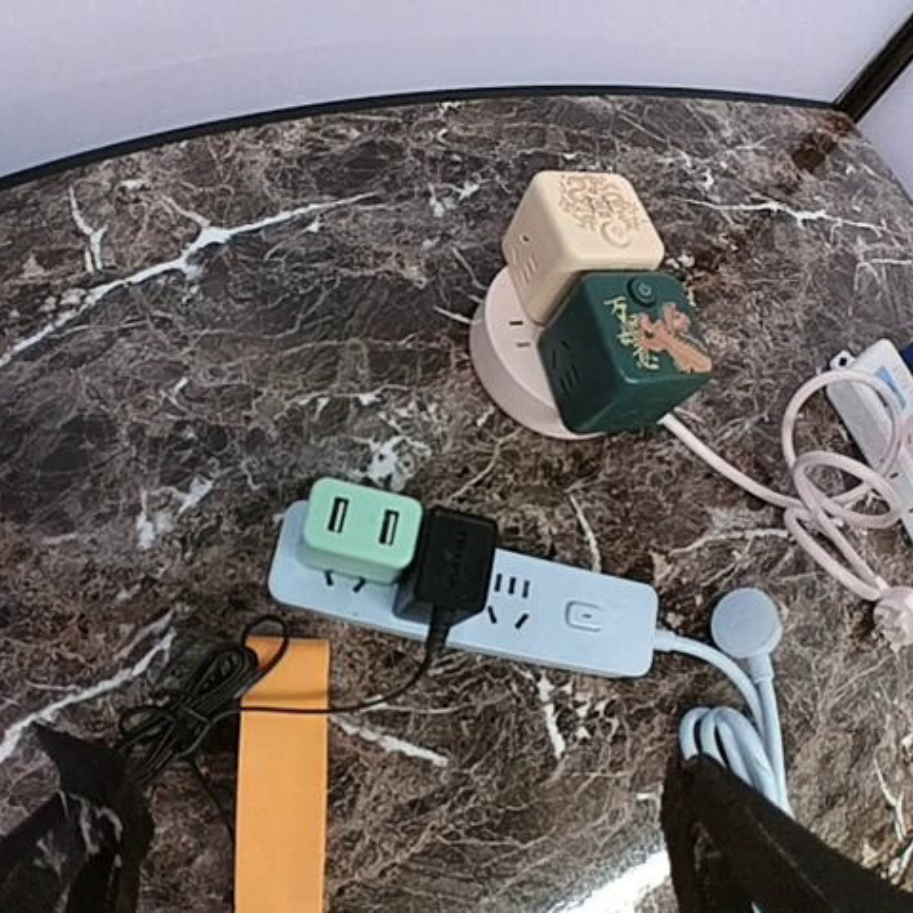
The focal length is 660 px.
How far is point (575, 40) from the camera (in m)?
0.44
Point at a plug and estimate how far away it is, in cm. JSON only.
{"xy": [358, 531], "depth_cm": 22.3}
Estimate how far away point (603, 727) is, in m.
0.28
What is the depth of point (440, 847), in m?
0.25
